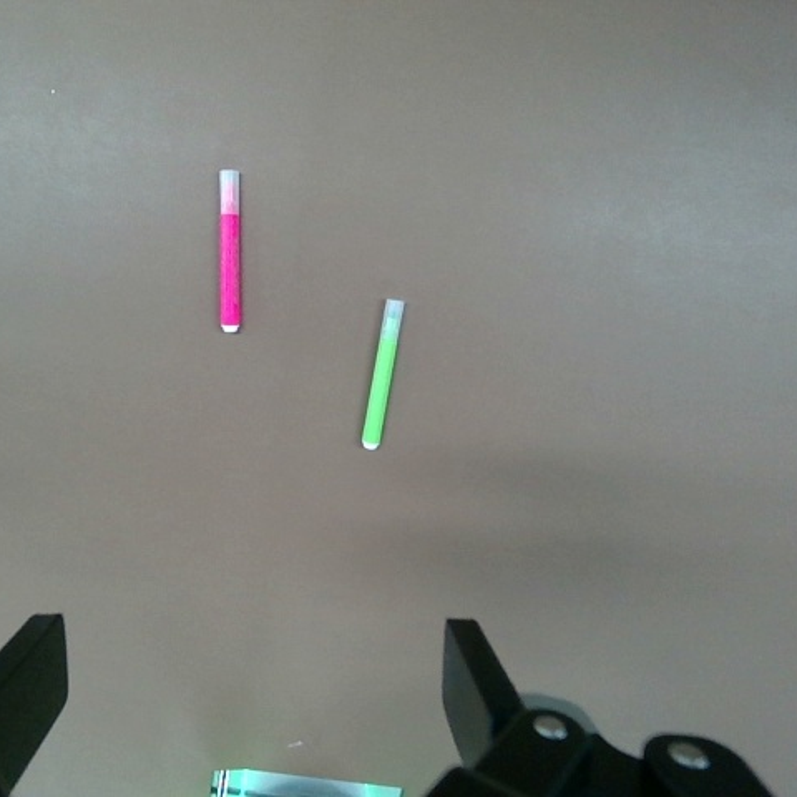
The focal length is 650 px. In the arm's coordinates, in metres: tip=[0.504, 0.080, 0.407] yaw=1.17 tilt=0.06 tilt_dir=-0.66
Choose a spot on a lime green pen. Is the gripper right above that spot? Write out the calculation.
Lime green pen: pixel (382, 374)
Going straight down, the gripper lands at: (295, 388)
Error right in the image ≈ 0.076 m
Error up in the image ≈ 0.014 m
Image right, in the arm's axes = (cos(yaw), sin(yaw)) = (cos(1.17), sin(1.17)) = (0.390, 0.921)
Image up, in the arm's axes = (-sin(yaw), cos(yaw)) = (-0.921, 0.390)
Move = error right × image right + error up × image up = 0.076 × (0.390, 0.921) + 0.014 × (-0.921, 0.390) = (0.017, 0.075) m
Target = tip + move = (0.504, 0.080) + (0.017, 0.075) = (0.521, 0.155) m
Distance to move = √(0.017² + 0.075²) = 0.077 m
Lined up (within 0.02 m)? 0.077 ≥ 0.02, so no
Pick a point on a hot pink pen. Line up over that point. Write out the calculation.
Hot pink pen: pixel (231, 253)
Going straight down, the gripper lands at: (295, 388)
Error right in the image ≈ -0.052 m
Error up in the image ≈ 0.117 m
Image right, in the arm's axes = (cos(yaw), sin(yaw)) = (cos(1.17), sin(1.17)) = (0.390, 0.921)
Image up, in the arm's axes = (-sin(yaw), cos(yaw)) = (-0.921, 0.390)
Move = error right × image right + error up × image up = -0.052 × (0.390, 0.921) + 0.117 × (-0.921, 0.390) = (-0.128, -0.002) m
Target = tip + move = (0.504, 0.080) + (-0.128, -0.002) = (0.376, 0.078) m
Distance to move = √((-0.128)² + (-0.002)²) = 0.128 m
Already lined up (within 0.02 m)? 0.128 ≥ 0.02, so no
